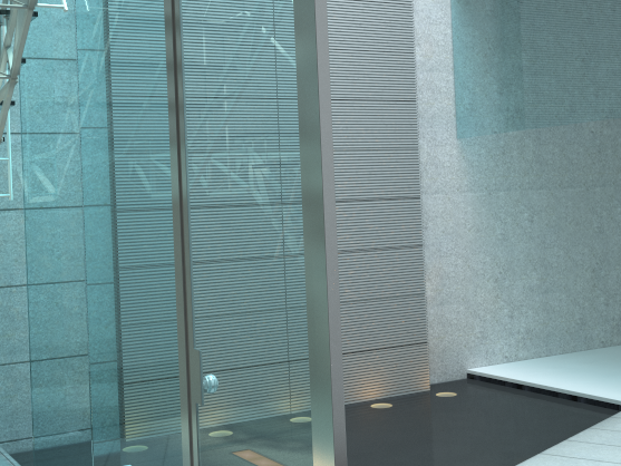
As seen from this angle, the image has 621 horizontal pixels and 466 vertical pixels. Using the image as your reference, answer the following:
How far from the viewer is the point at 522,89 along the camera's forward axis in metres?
6.05

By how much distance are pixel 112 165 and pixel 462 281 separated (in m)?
3.88

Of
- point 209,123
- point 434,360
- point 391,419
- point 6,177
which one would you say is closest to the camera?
point 209,123

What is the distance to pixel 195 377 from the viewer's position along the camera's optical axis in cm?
266

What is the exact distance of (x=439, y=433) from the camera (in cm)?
522

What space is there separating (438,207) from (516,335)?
3.65ft

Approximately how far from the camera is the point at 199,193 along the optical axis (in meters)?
2.58

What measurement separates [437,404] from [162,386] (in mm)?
3305

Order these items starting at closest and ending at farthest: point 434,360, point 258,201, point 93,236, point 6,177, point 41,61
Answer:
point 258,201
point 93,236
point 41,61
point 6,177
point 434,360

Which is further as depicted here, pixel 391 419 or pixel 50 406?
pixel 391 419

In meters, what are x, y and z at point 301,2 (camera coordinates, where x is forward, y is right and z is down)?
(2.01, -0.02, -0.47)

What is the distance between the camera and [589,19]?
550cm

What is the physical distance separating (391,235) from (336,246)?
14.0 ft

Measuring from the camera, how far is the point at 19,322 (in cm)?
459

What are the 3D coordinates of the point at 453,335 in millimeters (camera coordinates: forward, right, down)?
(6672, 966, 688)

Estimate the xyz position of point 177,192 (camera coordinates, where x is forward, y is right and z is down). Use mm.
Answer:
(2697, -358, -111)

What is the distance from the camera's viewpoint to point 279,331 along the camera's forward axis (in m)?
2.20

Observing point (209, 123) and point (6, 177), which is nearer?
point (209, 123)

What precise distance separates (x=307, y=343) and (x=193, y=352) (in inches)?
25.9

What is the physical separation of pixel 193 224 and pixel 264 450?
65 centimetres

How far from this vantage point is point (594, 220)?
7.28m

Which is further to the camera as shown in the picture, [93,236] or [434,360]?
[434,360]

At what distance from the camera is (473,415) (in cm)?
559
